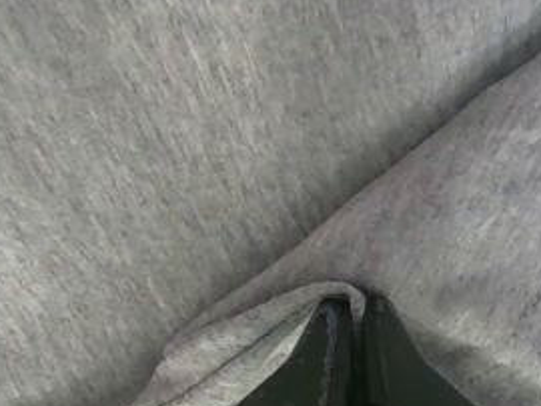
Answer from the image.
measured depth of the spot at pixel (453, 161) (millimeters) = 143
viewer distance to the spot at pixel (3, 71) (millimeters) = 143
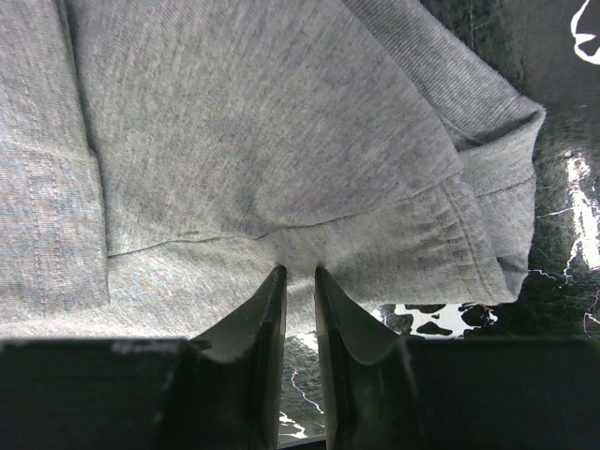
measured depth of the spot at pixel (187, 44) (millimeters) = 93
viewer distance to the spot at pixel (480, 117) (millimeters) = 108
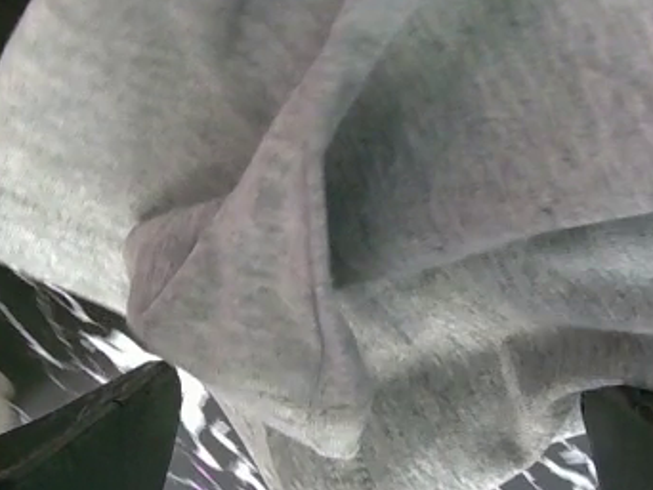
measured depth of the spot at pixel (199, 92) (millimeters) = 131
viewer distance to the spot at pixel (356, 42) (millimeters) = 109
